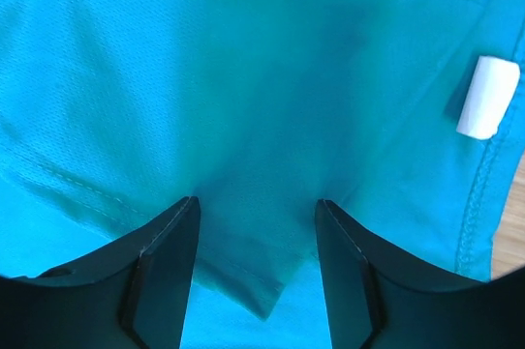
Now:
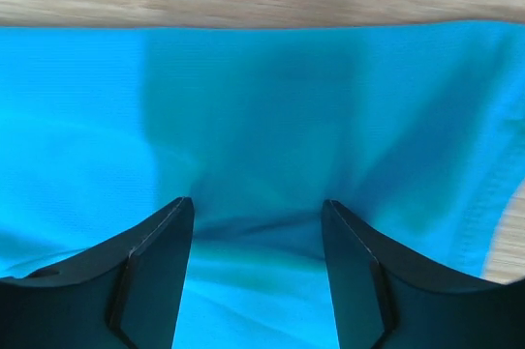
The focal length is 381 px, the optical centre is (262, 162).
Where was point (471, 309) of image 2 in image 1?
on the gripper
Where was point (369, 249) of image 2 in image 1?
on the gripper
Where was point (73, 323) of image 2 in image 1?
on the gripper
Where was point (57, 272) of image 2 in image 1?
on the gripper
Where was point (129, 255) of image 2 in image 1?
on the gripper
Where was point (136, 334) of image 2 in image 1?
on the gripper
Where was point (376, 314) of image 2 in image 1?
on the gripper
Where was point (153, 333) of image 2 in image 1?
on the gripper
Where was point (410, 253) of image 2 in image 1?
on the gripper
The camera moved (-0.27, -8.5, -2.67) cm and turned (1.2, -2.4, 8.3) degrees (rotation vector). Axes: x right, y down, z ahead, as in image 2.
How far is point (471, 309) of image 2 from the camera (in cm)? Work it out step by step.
Same point in image 1: it moves with the camera, so can't triangulate
Depth by eye ≈ 4.7 cm
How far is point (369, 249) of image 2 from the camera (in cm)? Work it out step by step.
Same point in image 1: it moves with the camera, so can't triangulate
Depth by eye ≈ 9.2 cm
